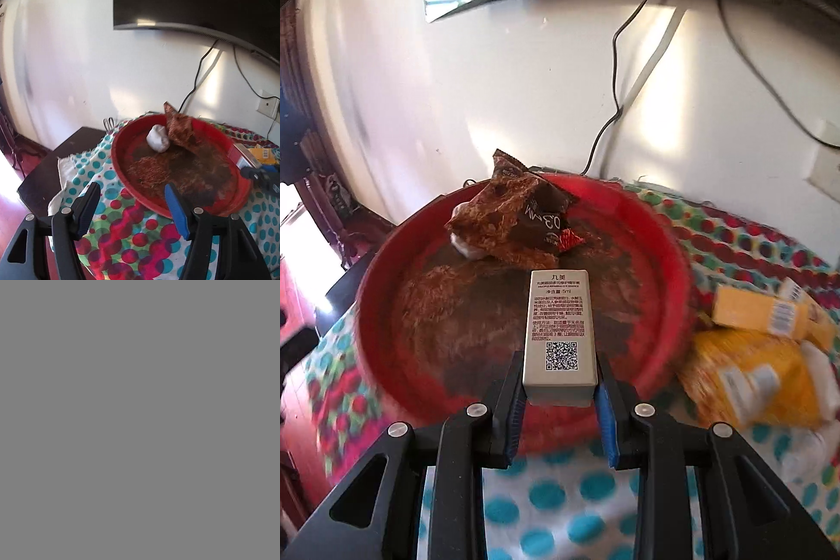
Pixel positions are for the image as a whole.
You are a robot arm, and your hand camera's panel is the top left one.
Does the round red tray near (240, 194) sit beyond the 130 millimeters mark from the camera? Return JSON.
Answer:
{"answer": true}
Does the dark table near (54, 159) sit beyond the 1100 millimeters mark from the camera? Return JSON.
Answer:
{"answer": false}
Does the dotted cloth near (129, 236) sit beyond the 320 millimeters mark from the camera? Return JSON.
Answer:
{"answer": false}
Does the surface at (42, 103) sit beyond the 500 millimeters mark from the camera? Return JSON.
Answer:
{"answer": true}
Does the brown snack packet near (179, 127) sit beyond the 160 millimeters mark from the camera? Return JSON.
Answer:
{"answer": true}
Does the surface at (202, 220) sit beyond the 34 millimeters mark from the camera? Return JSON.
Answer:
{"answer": true}
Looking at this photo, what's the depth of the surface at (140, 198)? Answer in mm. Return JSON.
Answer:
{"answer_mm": 167}
